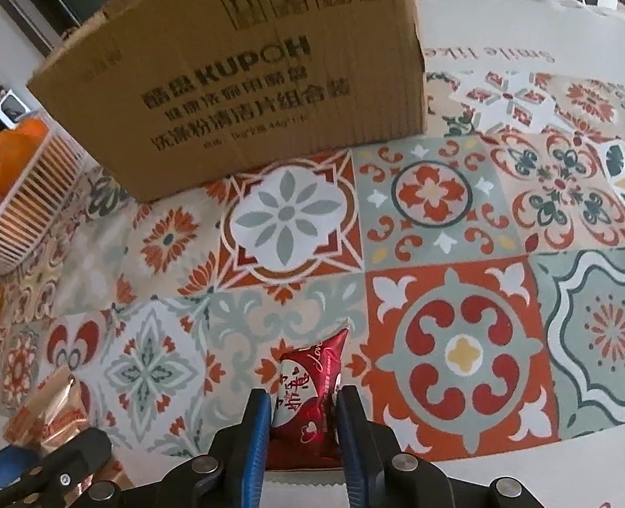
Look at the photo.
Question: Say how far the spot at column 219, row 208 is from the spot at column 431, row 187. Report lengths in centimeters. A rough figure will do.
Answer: 14cm.

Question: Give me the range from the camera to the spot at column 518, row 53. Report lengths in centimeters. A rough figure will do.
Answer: 27cm.

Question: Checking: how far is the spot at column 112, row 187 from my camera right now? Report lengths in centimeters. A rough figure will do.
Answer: 31cm.

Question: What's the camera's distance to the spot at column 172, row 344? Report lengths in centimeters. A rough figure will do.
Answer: 20cm.

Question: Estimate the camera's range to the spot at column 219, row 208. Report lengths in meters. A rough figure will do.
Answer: 0.24m.

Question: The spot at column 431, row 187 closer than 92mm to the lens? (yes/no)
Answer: No.

